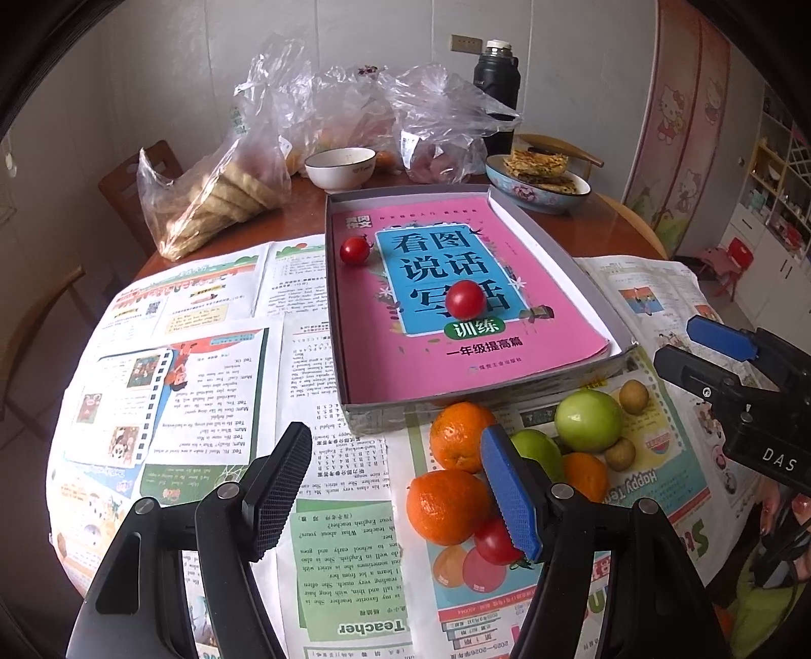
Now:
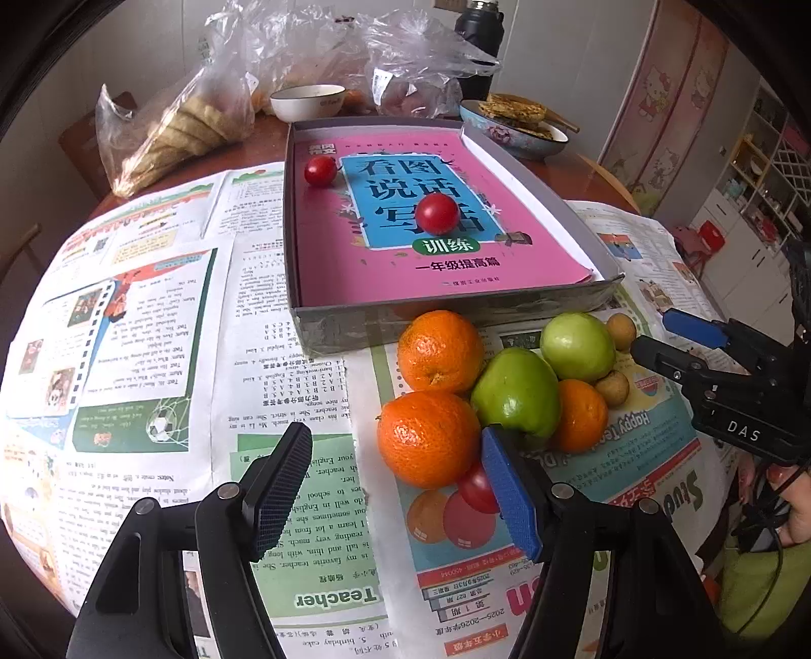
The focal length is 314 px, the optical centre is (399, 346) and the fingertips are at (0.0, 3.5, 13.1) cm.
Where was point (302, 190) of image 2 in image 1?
[343, 271]
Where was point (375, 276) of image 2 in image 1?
[412, 364]
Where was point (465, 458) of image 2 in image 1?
[481, 519]
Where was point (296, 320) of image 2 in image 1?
[346, 412]
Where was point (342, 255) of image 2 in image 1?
[382, 342]
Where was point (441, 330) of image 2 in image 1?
[464, 423]
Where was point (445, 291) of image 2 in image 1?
[471, 380]
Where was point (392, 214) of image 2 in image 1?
[425, 297]
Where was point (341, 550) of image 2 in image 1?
[379, 591]
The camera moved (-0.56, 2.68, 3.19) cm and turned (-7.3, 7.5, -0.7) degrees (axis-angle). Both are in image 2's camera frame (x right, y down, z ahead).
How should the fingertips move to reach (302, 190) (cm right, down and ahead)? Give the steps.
In image 1: (343, 271)
Lens distortion: too large to triangulate
Depth ≈ 23.9 cm
Right of the camera ≈ -8.4 cm
Down from the camera ≈ -13.6 cm
From the fingertips = (right, down, depth) − fingertips = (-8.4, -13.6, 23.9) − (0.0, 3.5, 13.1) = (-8.4, -17.1, 10.8) cm
Would closing now pinch that exact spot? no
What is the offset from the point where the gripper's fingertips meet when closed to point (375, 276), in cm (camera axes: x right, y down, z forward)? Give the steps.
In image 1: (412, 364)
Lens distortion: small
Without the rotation = (412, 364) rotated by (7.3, -7.5, 0.7) degrees = (371, 324)
Shift in y = 324 − 276 = 48 px
Pixels from centre = 324 − 346 = -22 px
Depth = (focal length × move down − pixels from centre × move ahead) ÷ shift = (314 × 2.68 − (-22) × 3.19) ÷ 48 = (841.52 − (-70.18)) ÷ 48 = 911.7 ÷ 48 = 19.0 cm
Right of the camera ≈ -1.4 cm
Down from the camera ≈ -4.4 cm
From the fingertips = (right, down, depth) − fingertips = (-1.4, -4.4, 19.0) − (0.0, 3.5, 13.1) = (-1.4, -7.9, 5.9) cm
Would closing now pinch that exact spot? no
